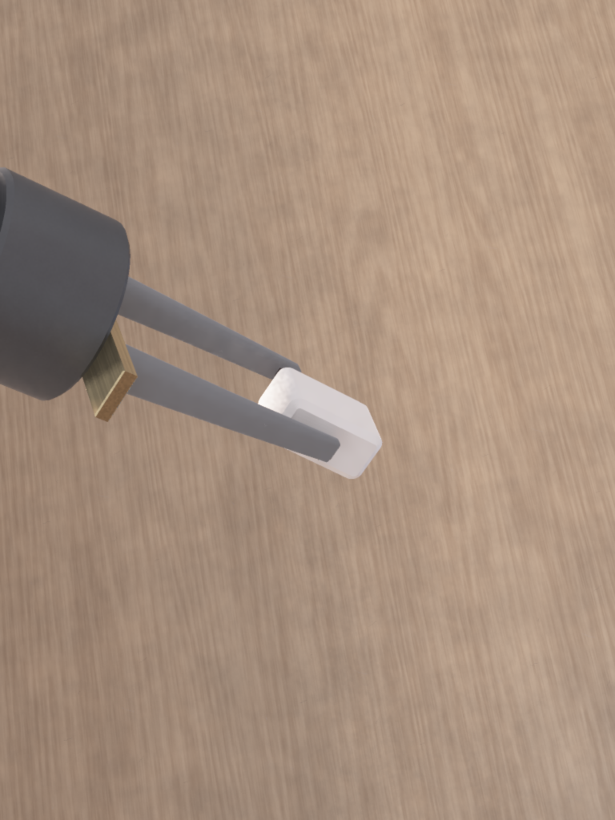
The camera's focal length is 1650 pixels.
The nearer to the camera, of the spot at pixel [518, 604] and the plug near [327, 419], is the plug near [327, 419].
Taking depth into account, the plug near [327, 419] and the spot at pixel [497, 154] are 1.63 metres apart.
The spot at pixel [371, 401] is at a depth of 2.06 metres.
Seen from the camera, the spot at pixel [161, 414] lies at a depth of 2.05 metres.
